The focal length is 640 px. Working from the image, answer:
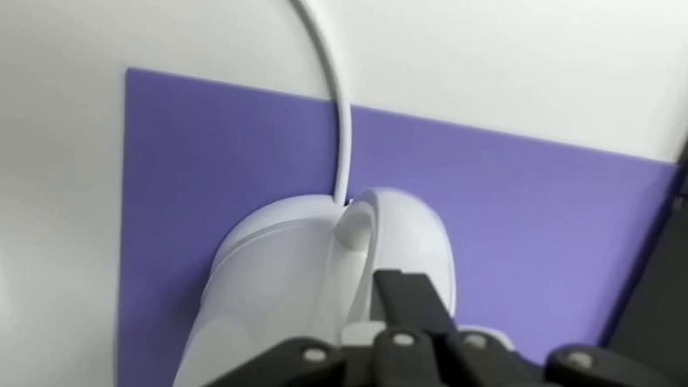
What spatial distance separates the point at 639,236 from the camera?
36.4cm

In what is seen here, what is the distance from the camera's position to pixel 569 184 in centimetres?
35.2

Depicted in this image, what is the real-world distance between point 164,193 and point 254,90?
0.270ft

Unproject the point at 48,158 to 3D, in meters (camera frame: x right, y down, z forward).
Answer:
(-0.169, -0.020, 0.355)

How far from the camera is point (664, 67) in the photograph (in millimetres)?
328

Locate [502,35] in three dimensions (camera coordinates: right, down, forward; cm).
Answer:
(7.5, -7.5, 32.2)

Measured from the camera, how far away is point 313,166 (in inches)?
13.77

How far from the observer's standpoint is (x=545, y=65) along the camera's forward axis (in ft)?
1.075

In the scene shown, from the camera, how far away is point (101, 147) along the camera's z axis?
35.1 centimetres

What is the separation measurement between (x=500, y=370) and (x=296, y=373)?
0.038 meters

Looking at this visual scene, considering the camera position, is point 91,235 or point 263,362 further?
point 91,235

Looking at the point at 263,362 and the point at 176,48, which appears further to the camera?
the point at 176,48

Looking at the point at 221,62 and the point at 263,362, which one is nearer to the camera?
the point at 263,362

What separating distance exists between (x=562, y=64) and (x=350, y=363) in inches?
9.68

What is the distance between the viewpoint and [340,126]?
0.339 m

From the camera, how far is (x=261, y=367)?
0.371ft

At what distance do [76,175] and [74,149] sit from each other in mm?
16
